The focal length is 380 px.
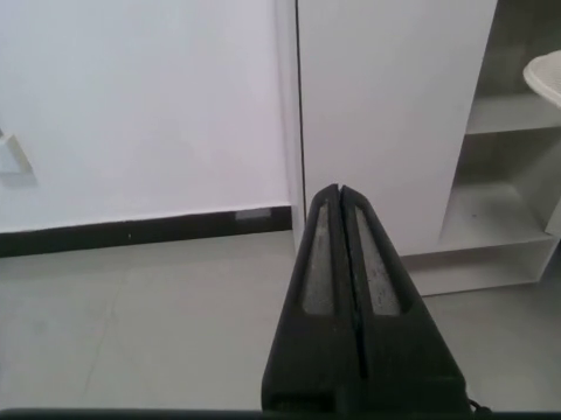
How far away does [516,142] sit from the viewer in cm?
71.7

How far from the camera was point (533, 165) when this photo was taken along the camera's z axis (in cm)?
66.7

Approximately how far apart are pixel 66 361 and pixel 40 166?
1.170 feet

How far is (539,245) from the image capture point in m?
0.68

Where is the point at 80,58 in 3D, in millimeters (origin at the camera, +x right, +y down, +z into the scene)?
(-325, -247, 644)

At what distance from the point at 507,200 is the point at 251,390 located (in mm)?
588

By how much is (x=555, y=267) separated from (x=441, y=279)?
0.25 m

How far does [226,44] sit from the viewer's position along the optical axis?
644mm

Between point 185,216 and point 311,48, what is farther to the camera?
point 185,216

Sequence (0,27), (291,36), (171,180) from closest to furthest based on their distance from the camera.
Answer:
(291,36) < (0,27) < (171,180)

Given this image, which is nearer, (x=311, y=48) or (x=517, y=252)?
(x=311, y=48)

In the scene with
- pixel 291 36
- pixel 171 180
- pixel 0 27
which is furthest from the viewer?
pixel 171 180

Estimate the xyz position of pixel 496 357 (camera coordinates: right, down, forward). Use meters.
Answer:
(0.368, 0.253, 0.619)

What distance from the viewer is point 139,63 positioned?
65.4 cm

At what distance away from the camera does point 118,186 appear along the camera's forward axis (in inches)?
30.49

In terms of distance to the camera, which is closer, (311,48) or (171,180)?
(311,48)

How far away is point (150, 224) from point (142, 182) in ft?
0.32

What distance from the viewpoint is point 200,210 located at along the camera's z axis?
81.8 cm

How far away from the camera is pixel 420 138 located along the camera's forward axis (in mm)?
499

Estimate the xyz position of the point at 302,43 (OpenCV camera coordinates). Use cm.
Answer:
(2.4, -18.0, 41.3)

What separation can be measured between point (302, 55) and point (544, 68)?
0.782 ft

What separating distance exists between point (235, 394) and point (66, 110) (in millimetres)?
560

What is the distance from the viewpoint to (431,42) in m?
0.43
